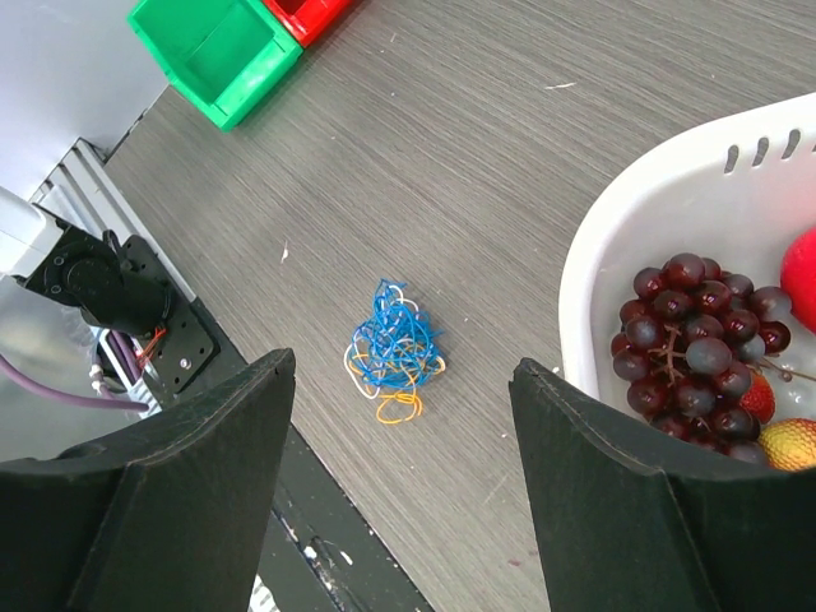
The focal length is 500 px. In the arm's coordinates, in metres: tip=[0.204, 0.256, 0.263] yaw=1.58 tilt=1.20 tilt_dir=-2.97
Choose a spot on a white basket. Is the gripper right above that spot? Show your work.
White basket: pixel (723, 191)
Spot straight below the gripper: (533, 420)
Gap right in the picture ≈ 0.120 m
Gap up in the picture ≈ 0.102 m
Picture right, in the arm's axes = (cos(yaw), sin(yaw)) = (cos(1.58), sin(1.58)) = (-0.009, 1.000)
Picture up, in the arm's axes = (-sin(yaw), cos(yaw)) = (-1.000, -0.009)
Move = gap right × picture right + gap up × picture up = 0.120 × (-0.009, 1.000) + 0.102 × (-1.000, -0.009) = (-0.103, 0.119) m
Goal = tip + move = (0.204, 0.256) + (-0.103, 0.119) = (0.101, 0.375) m
Distance to move = √((-0.103)² + 0.119²) = 0.157 m
Lined up (within 0.02 m)? 0.157 ≥ 0.02, so no
